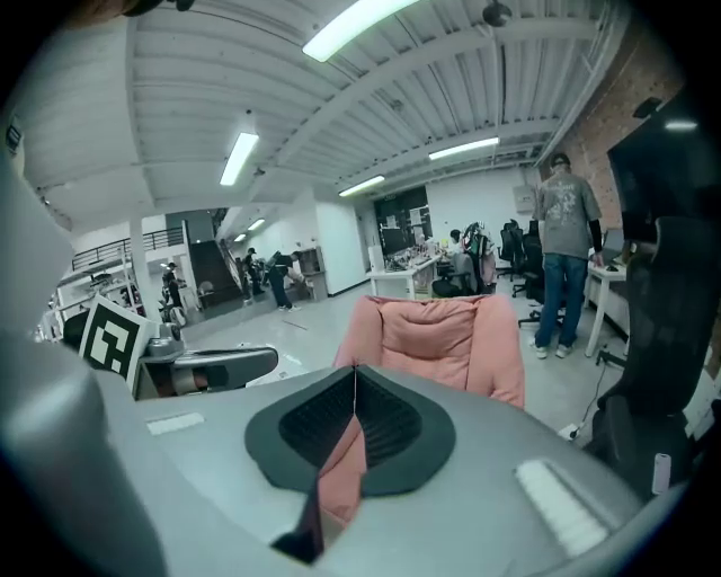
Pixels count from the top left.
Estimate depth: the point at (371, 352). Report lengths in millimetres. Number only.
651
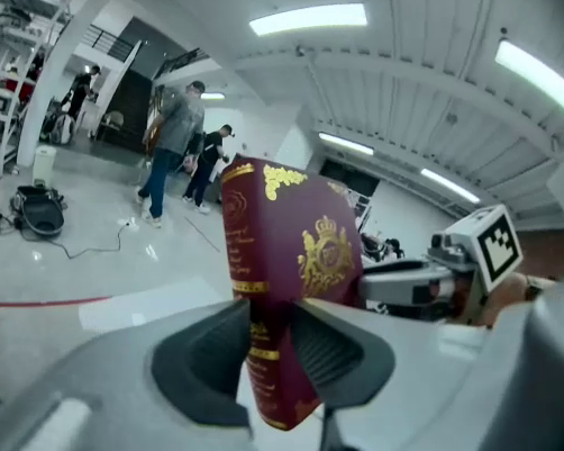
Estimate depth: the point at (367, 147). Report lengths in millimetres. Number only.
2834
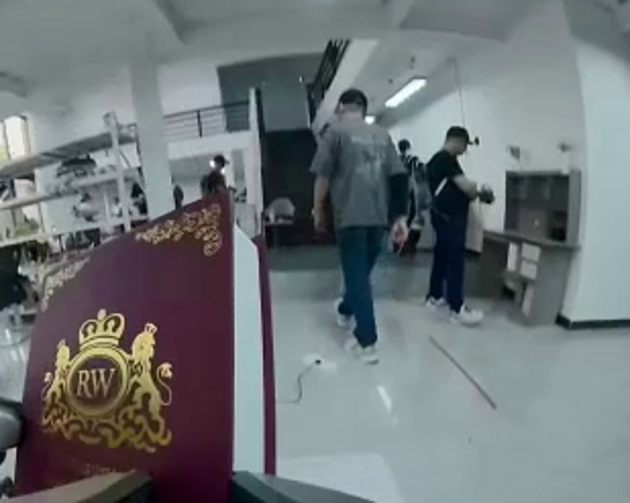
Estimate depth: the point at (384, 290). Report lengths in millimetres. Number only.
3266
